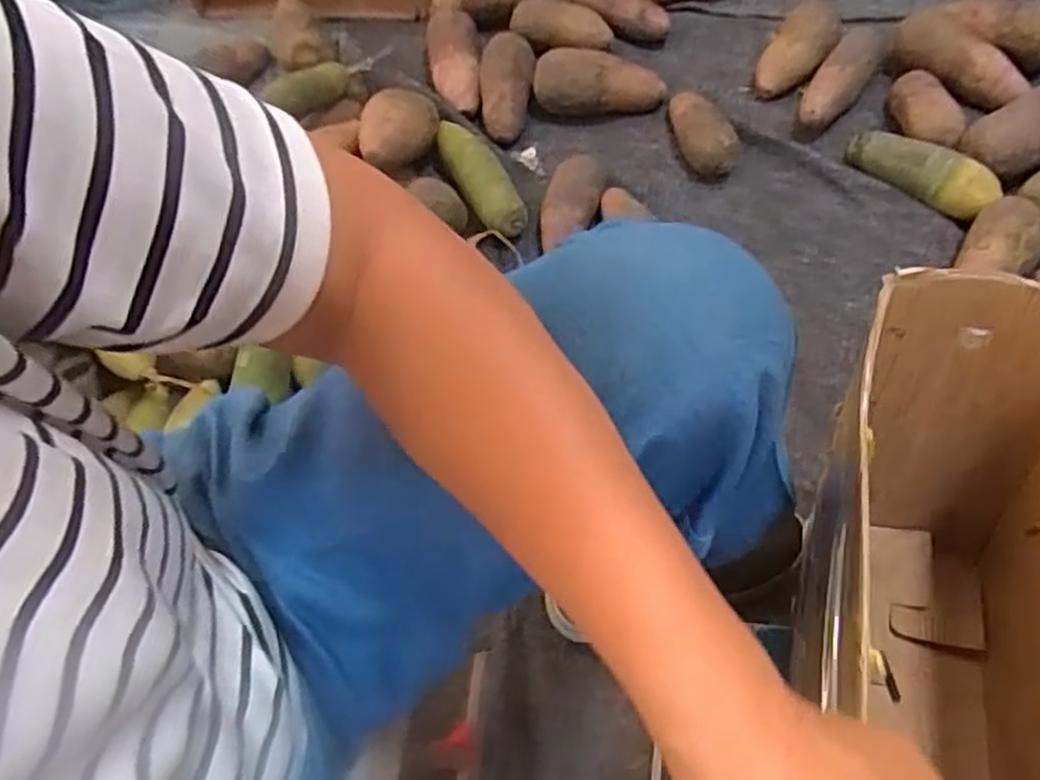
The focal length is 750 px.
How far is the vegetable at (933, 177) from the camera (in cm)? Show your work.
Opposite edges: (858, 134), (990, 205)
Real size ≈ 17.4 cm
Size in the image = √((990 − 858)² + (205 − 134)²) = 150 px
Distance = focal length × real size ÷ size in the image = 750 × 17.4 ÷ 150 = 87.0 cm
